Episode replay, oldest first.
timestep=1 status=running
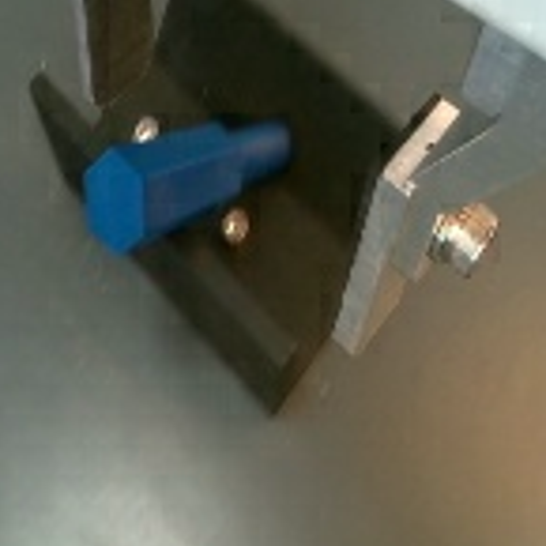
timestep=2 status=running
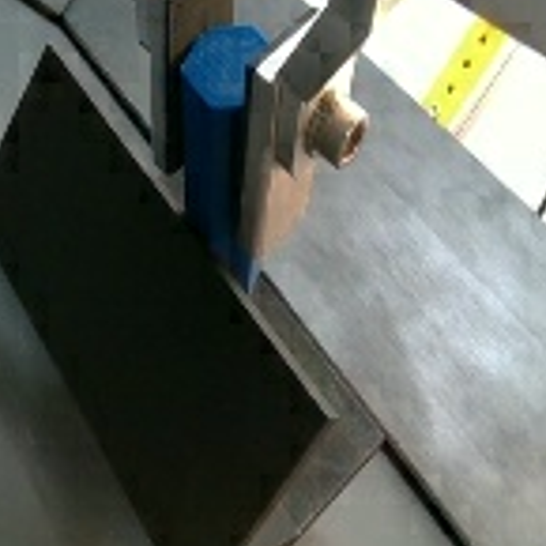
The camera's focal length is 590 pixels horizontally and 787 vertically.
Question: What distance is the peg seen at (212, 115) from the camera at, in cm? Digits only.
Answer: 13.1

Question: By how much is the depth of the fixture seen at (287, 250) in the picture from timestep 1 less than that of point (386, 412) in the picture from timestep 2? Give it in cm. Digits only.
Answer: 12.1

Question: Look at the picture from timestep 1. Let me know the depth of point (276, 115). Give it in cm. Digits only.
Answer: 24.2

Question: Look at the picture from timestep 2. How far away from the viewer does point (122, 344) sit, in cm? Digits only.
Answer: 15.0

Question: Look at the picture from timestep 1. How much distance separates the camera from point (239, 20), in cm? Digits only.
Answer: 24.1

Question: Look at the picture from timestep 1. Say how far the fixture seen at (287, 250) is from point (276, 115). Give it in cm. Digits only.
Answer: 4.1

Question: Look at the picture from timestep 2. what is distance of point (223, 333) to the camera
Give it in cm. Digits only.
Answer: 13.9

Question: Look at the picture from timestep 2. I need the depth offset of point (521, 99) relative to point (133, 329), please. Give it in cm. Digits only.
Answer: 40.3

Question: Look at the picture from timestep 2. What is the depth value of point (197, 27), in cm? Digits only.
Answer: 13.8

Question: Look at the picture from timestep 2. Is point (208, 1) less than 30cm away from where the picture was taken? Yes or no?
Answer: yes

